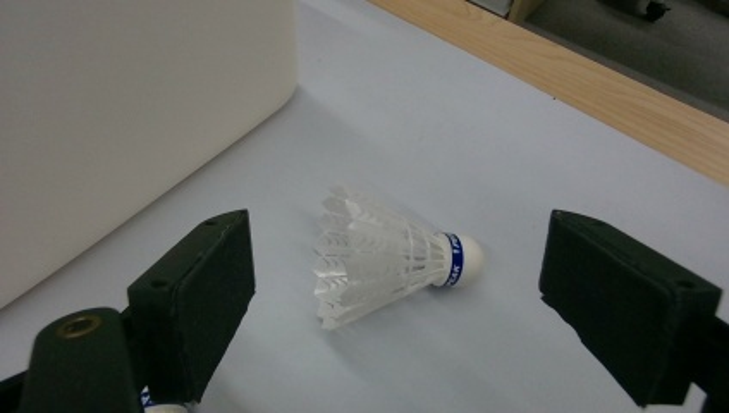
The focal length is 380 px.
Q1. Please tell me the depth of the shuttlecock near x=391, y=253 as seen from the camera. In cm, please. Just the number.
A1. 16.6

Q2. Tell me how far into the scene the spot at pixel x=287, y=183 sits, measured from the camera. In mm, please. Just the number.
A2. 221

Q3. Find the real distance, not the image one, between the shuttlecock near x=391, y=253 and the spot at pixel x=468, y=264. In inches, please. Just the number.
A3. 1.5

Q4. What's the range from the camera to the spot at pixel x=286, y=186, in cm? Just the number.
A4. 22.0

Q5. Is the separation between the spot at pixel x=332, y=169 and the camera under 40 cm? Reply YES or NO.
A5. YES.

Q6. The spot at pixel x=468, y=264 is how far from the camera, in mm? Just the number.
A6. 173

